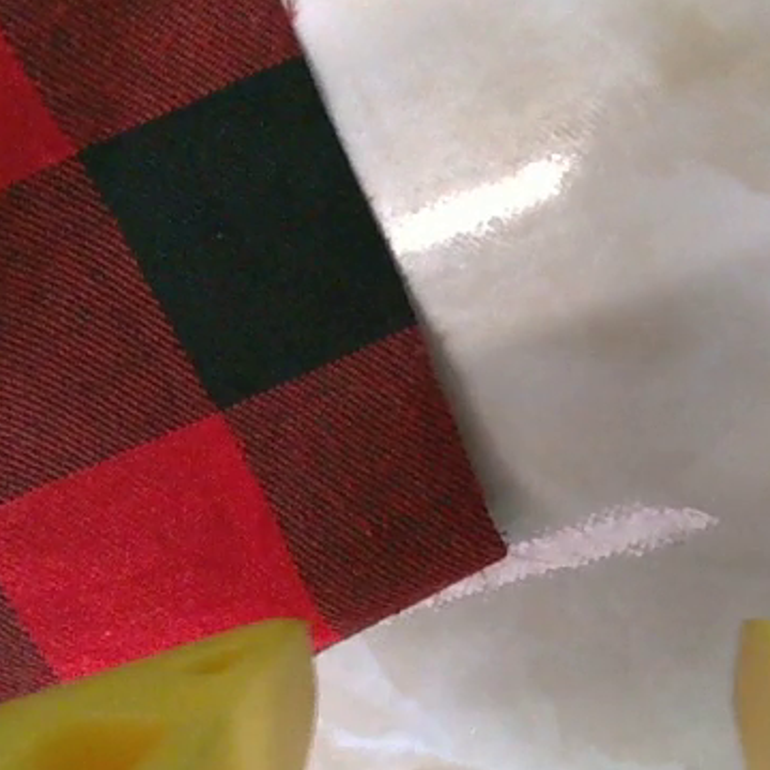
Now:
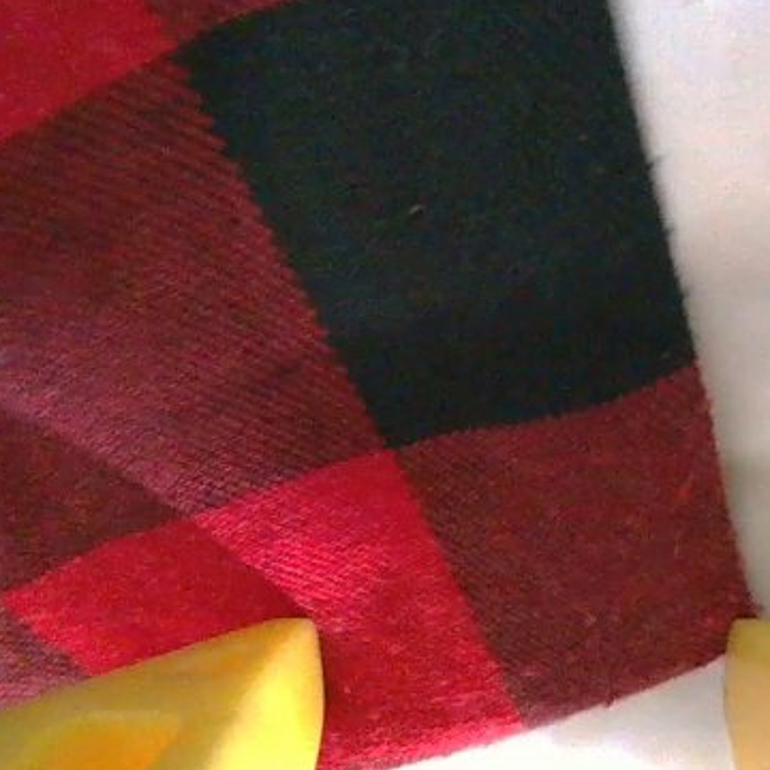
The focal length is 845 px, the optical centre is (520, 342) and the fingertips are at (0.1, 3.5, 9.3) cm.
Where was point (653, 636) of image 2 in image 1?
[416, 550]
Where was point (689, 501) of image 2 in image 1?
[423, 426]
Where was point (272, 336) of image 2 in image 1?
[140, 331]
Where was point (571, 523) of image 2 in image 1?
[344, 453]
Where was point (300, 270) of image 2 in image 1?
[155, 287]
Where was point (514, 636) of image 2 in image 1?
[320, 551]
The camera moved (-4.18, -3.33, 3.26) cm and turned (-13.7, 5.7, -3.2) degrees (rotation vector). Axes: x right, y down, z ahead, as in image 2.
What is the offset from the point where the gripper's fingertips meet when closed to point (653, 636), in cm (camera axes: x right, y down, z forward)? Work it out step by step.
In image 1: (416, 550)
Lens distortion: small
Corrected for the turn = (416, 550) rotated by (13.7, -5.7, 3.2) degrees = (327, 337)
Parallax in x = 327 - 653 = -326 px
Pixels from centre = 327 - 520 = -193 px
Depth = (focal length * move right - pixels from centre * move ahead) / parallax = (845 * (-4.18) - (-193) * 3.26) / (-326) = (-3532.1 - (-629.18)) / (-326) = -2902.92 / (-326) = 8.9 cm
Right of the camera = (x - centre x) * depth / focal length = (653 - 520) * 8.9 / 845 = 1.4 cm
Down from the camera = (y - centre y) * depth / focal length = (636 - 342) * 8.9 / 845 = 3.1 cm
From the fingertips = (right, down, depth) - fingertips = (1.4, 3.1, 8.9) - (0.1, 3.5, 9.3) = (1.3, -0.4, -0.4) cm
Would closing now pinch that exact spot? yes
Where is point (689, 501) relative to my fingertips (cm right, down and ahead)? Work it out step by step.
In image 1: (423, 426)
Lens distortion: small
Corrected for the turn = (423, 426) rotated by (13.7, -5.7, 3.2) degrees = (336, 214)
Parallax in x = 336 - 689 = -353 px
Pixels from centre = 336 - 520 = -184 px
Depth = (focal length * move right - pixels from centre * move ahead) / parallax = (845 * (-4.18) - (-184) * 3.26) / (-353) = (-3532.1 - (-599.84)) / (-353) = -2932.26 / (-353) = 8.3 cm
Right of the camera = (x - centre x) * depth / focal length = (689 - 520) * 8.3 / 845 = 1.7 cm
Down from the camera = (y - centre y) * depth / focal length = (501 - 342) * 8.3 / 845 = 1.6 cm
From the fingertips = (right, down, depth) - fingertips = (1.7, 1.6, 8.3) - (0.1, 3.5, 9.3) = (1.6, -1.9, -1.0) cm
Would closing now pinch that exact spot? no
